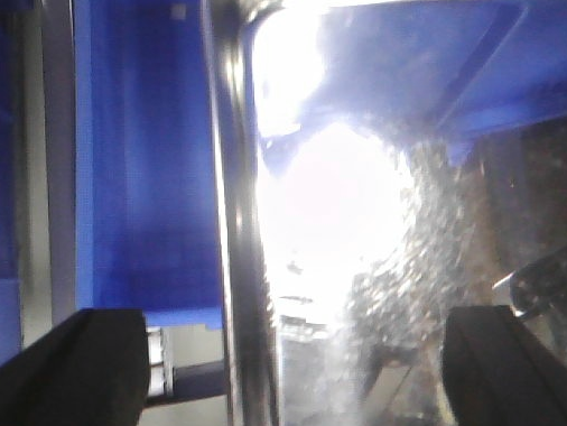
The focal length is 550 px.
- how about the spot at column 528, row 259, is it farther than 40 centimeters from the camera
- No
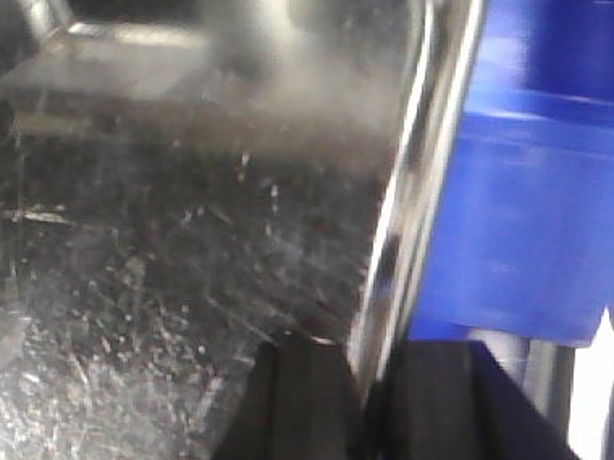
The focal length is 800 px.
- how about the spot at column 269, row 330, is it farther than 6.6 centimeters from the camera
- Yes
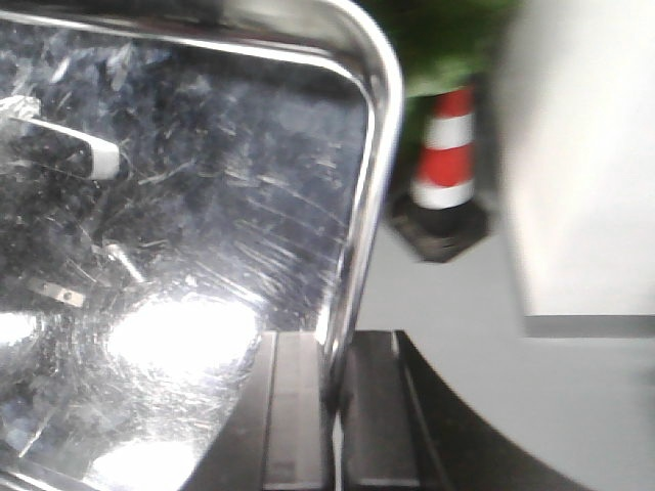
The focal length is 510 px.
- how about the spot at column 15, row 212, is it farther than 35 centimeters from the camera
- No
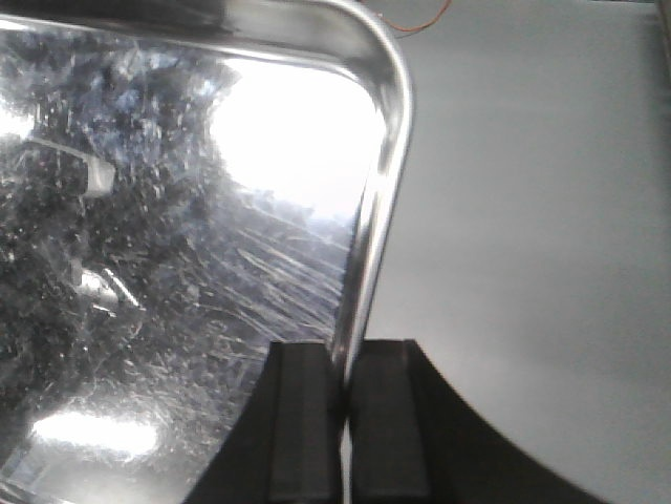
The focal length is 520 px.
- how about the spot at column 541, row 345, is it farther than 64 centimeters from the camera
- Yes
